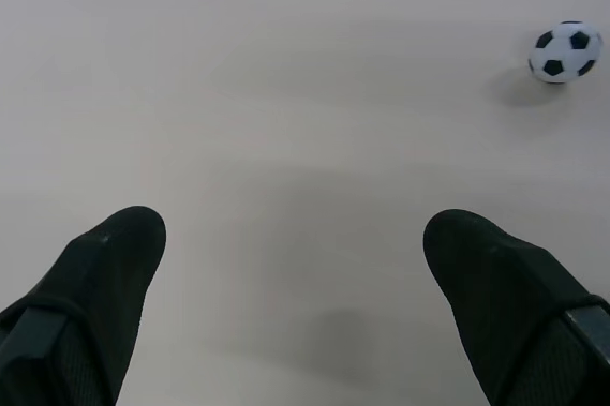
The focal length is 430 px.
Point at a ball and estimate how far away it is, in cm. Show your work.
Pixel: (565, 51)
Endpoints: (550, 30), (580, 76)
Apparent size = sqrt((580 - 550)^2 + (76 - 30)^2) = 55 px
Real size ≈ 2.1 cm
Distance from the camera = focal length * real size / apparent size = 430 * 2.1 / 55 = 16.4 cm
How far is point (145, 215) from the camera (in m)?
0.097
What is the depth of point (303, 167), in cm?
15.4
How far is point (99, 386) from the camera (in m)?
0.068
